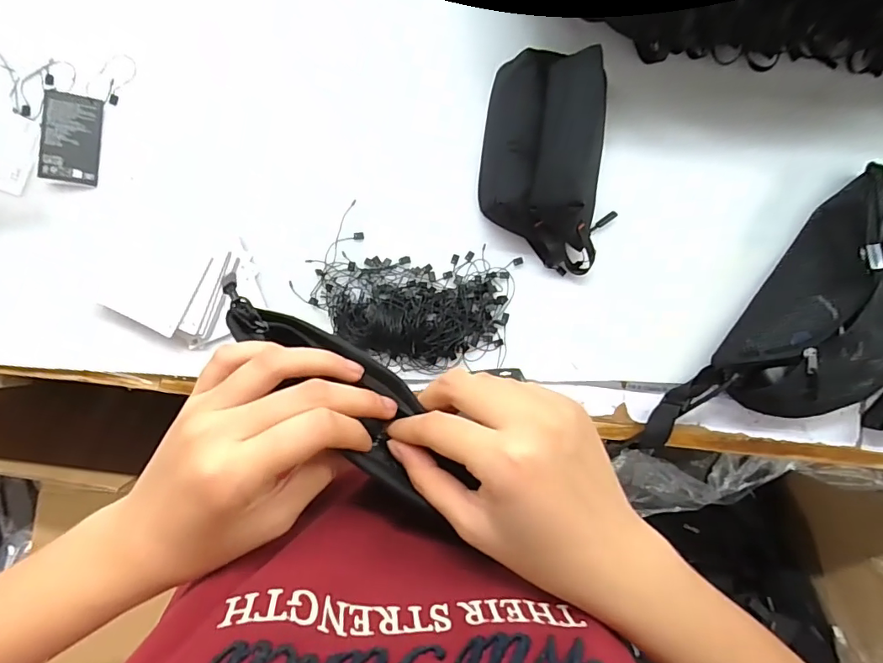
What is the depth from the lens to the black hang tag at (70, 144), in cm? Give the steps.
Opposite edges: (74, 94), (66, 183)
True size across the view ~ 9.1 cm
Apparent size = sqrt((74 - 66)**2 + (183 - 94)**2) = 89 px
Focal length ~ 480 px
Distance from the camera = focal length * true size / apparent size = 480 * 9.1 / 89 = 49.1 cm
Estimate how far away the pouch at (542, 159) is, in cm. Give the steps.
Opposite edges: (581, 49), (564, 275)
True size across the view ~ 22.3 cm
Apparent size = sqrt((581 - 564)**2 + (275 - 49)**2) = 227 px
Distance from the camera = focal length * true size / apparent size = 480 * 22.3 / 227 = 47.2 cm
